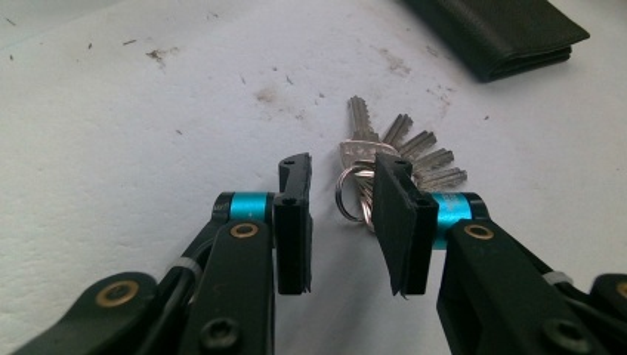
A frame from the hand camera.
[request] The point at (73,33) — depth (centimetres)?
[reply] Estimated at 13.6 cm.
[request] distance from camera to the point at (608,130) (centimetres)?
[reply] Depth: 18.1 cm.
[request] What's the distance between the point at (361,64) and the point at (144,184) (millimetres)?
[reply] Around 117 mm.
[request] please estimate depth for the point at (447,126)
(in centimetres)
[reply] Roughly 15.5 cm from the viewpoint.
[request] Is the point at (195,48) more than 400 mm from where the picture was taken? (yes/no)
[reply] no
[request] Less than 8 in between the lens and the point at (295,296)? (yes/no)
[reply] yes
